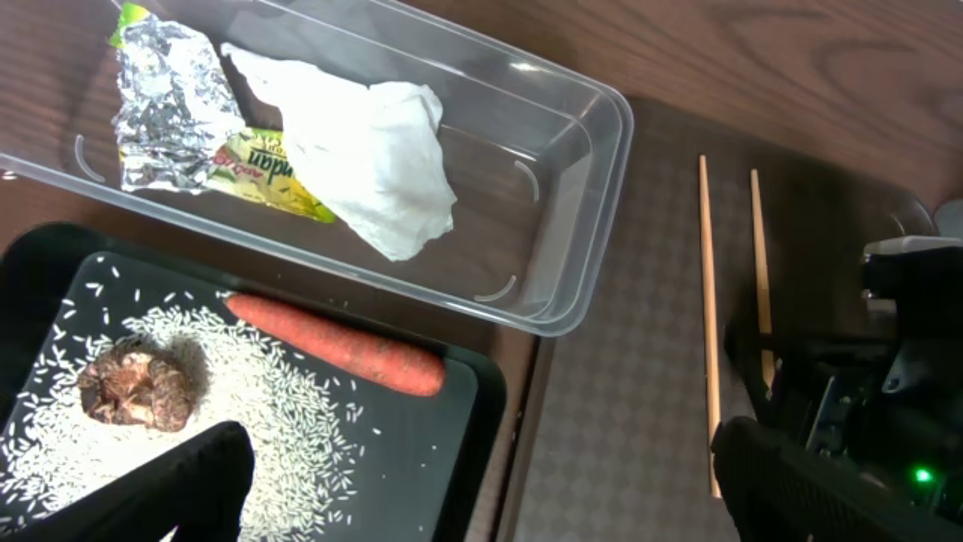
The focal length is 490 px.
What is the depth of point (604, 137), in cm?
26.4
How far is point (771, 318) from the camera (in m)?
0.358
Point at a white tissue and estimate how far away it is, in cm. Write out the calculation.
Position in the image: (363, 148)
Endpoints: (293, 165), (426, 86)
Size in pixels = √((426 - 293)² + (165 - 86)²) = 155 px
Actual size ≈ 9.3 cm
Distance from the camera = focal length × actual size / size in pixels = 490 × 9.3 / 155 = 29.4 cm
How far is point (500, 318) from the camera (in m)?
0.228
